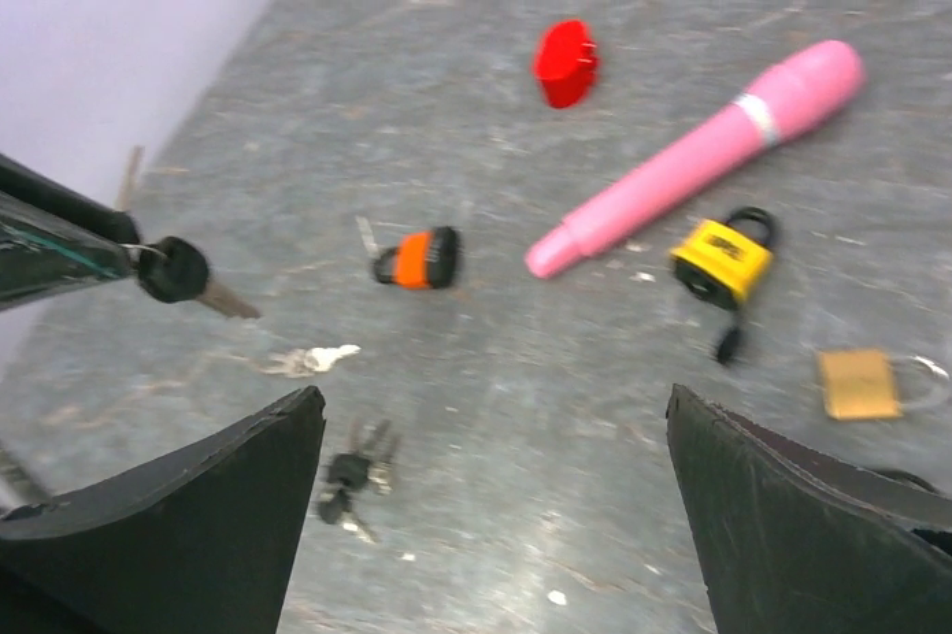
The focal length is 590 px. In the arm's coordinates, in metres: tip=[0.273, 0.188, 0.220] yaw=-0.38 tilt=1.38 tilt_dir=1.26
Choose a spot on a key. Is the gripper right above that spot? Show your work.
Key: at (176, 280)
Where the gripper would land: (633, 528)
Offset right in the picture: about -0.166 m
Offset up in the picture: about 0.090 m
Picture right, in the arm's axes = (cos(yaw), sin(yaw)) = (cos(-0.38), sin(-0.38)) = (0.929, -0.371)
Picture up, in the arm's axes = (-sin(yaw), cos(yaw)) = (0.371, 0.929)
Move = offset right * picture right + offset up * picture up = -0.166 * (0.929, -0.371) + 0.090 * (0.371, 0.929) = (-0.121, 0.145) m
Goal = tip + move = (0.273, 0.188) + (-0.121, 0.145) = (0.152, 0.333) m
Length of the move = sqrt((-0.121)^2 + 0.145^2) = 0.189 m
Lined up (within 0.02 m)? 0.189 >= 0.02, so no
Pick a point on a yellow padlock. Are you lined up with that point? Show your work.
Yellow padlock: at (721, 259)
Where the gripper would land: (633, 528)
Offset right in the picture: about 0.071 m
Offset up in the picture: about 0.141 m
Picture right, in the arm's axes = (cos(yaw), sin(yaw)) = (cos(-0.38), sin(-0.38)) = (0.929, -0.371)
Picture up, in the arm's axes = (-sin(yaw), cos(yaw)) = (0.371, 0.929)
Move = offset right * picture right + offset up * picture up = 0.071 * (0.929, -0.371) + 0.141 * (0.371, 0.929) = (0.118, 0.105) m
Goal = tip + move = (0.273, 0.188) + (0.118, 0.105) = (0.391, 0.293) m
Length of the move = sqrt(0.118^2 + 0.105^2) = 0.158 m
Lined up (within 0.02 m)? 0.158 >= 0.02, so no
